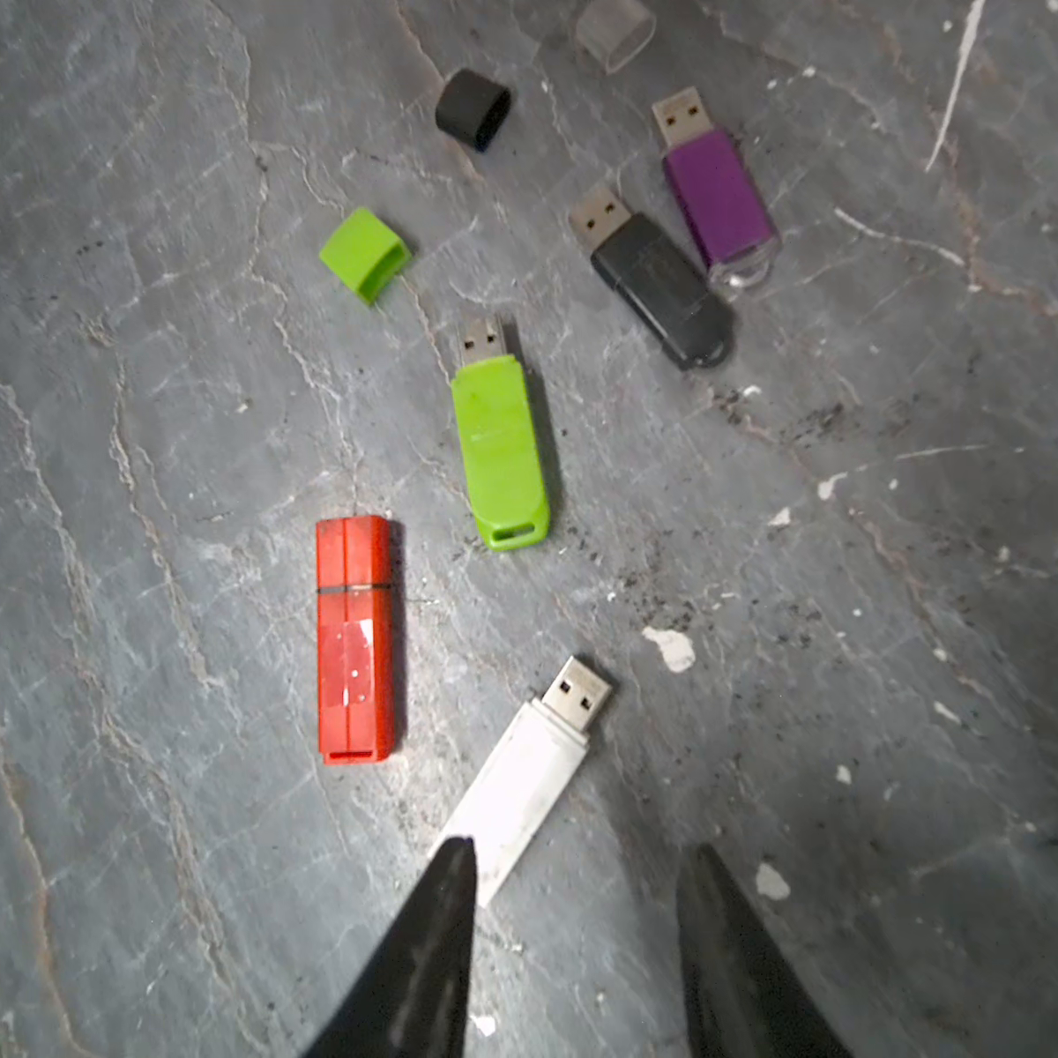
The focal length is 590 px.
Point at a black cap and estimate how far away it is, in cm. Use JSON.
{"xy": [470, 112], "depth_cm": 16.1}
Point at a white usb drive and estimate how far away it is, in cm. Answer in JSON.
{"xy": [535, 758], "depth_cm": 13.8}
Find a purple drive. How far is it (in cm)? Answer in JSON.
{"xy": [711, 185], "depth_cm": 14.8}
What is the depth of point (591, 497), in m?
0.150
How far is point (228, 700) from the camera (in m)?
0.154
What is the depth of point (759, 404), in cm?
14.8
